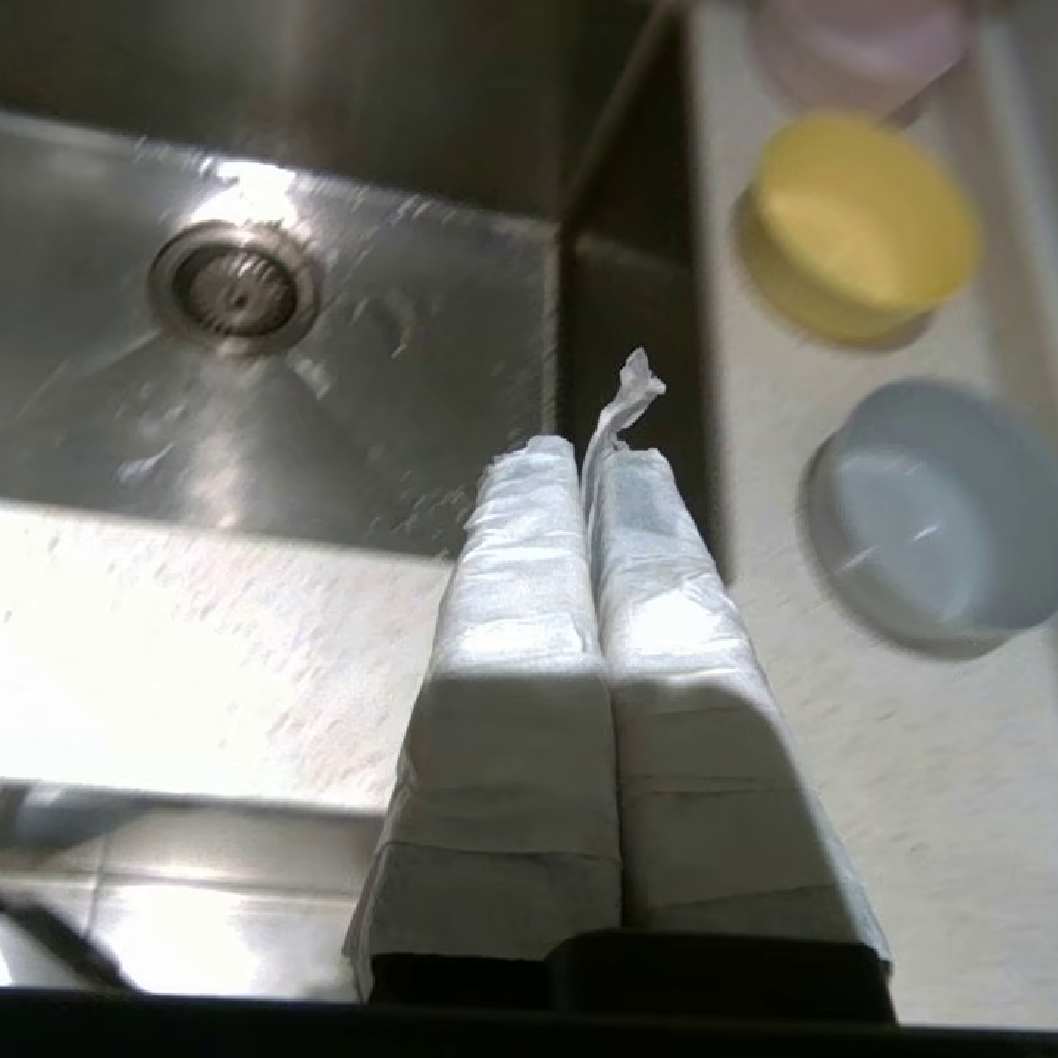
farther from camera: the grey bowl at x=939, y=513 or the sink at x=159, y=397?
It would be the sink.
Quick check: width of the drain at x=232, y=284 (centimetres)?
Approximately 11.3 centimetres.
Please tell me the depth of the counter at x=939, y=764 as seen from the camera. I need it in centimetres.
Depth: 38.1 centimetres.
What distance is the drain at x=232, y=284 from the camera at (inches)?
Close to 26.2 inches.
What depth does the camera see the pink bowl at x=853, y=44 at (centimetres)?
Depth: 52.4 centimetres.
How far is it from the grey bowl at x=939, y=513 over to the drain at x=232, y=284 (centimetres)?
roughly 48.2 centimetres
